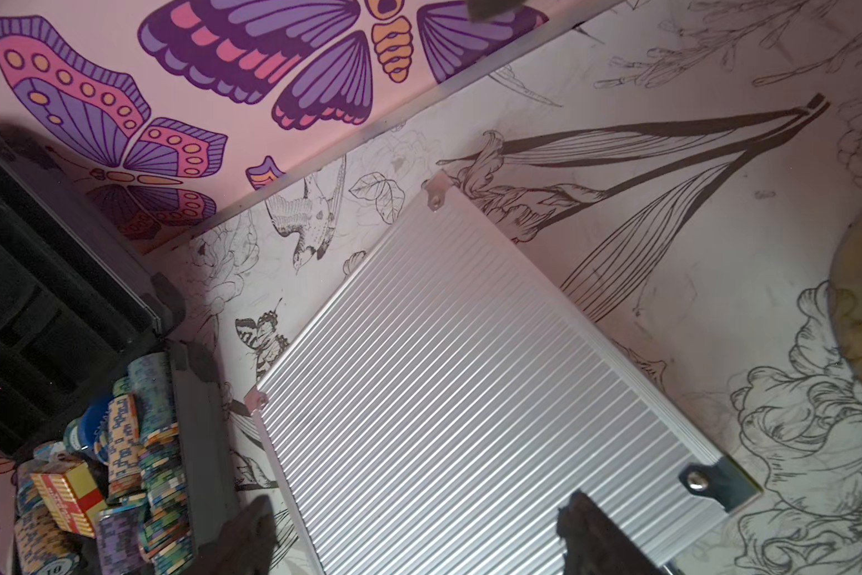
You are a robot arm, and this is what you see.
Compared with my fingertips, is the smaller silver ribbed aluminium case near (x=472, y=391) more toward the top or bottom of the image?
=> top
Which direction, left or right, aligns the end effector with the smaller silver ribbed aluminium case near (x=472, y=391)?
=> right
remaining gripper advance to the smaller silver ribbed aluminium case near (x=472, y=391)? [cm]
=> ~9.5 cm
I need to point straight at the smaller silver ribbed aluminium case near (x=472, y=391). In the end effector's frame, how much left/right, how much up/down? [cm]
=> right 2.7 cm / down 3.9 cm
